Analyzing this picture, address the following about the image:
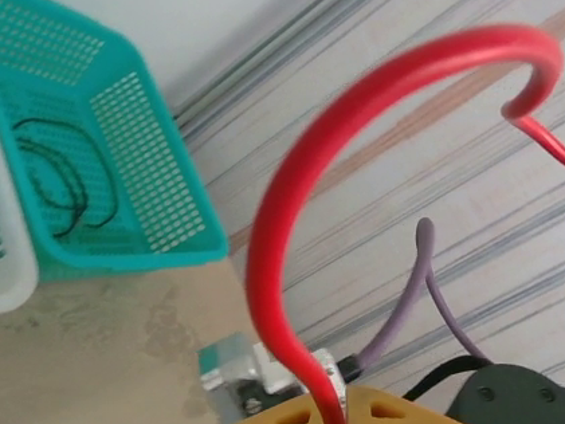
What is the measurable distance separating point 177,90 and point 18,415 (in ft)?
2.182

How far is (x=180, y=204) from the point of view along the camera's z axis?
0.692m

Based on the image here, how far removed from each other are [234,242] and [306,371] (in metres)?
0.879

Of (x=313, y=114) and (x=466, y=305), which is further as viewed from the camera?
(x=313, y=114)

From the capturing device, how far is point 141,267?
0.523 meters

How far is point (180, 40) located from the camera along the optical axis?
89.1 centimetres

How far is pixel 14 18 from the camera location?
62.9 cm

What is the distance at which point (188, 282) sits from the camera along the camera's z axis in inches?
29.29

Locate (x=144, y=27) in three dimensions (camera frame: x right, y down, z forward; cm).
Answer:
(-21.1, -28.4, 83.1)

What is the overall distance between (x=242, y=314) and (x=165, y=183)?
0.773 ft

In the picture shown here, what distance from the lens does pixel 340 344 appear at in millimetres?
830

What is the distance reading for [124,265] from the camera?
19.89 inches

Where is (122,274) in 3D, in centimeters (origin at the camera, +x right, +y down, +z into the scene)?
(-19.1, 7.6, 65.1)

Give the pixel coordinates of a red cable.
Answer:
[255,266]

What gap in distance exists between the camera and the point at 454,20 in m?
0.772

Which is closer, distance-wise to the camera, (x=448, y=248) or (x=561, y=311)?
(x=561, y=311)

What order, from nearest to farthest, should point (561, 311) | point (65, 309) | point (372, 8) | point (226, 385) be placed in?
point (226, 385) < point (65, 309) < point (561, 311) < point (372, 8)

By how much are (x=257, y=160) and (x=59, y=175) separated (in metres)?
0.355
